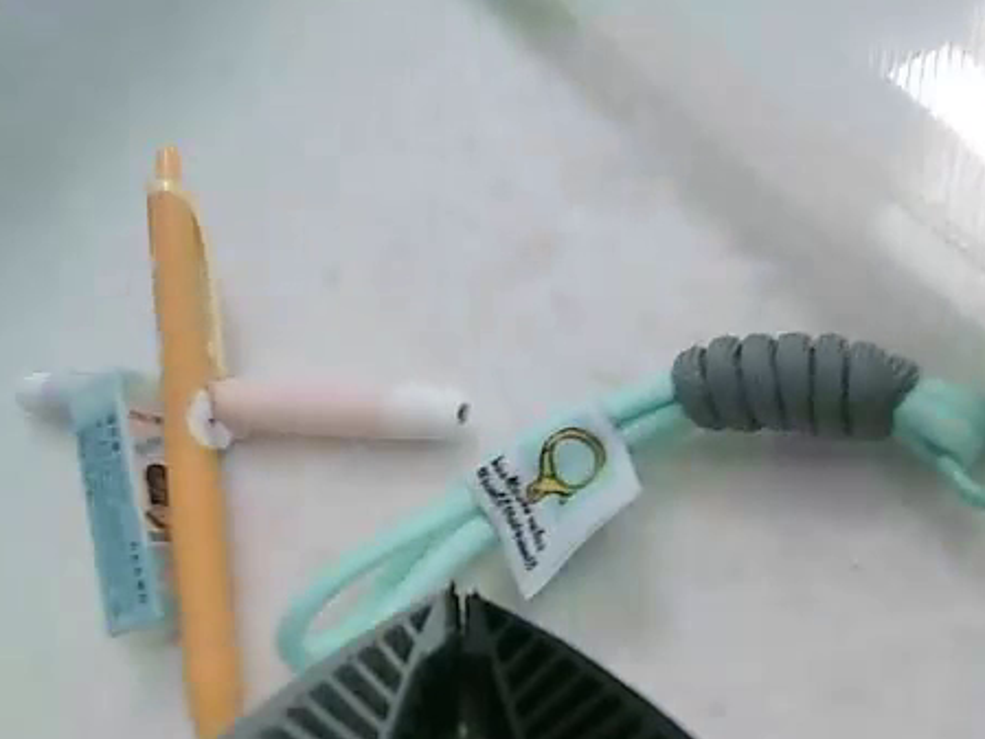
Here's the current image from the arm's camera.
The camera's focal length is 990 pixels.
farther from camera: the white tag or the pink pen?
The pink pen.
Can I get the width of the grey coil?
0.015m.
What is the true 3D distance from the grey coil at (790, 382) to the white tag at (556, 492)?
0.038m.
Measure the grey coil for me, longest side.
0.034m.
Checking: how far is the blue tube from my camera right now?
0.198m.
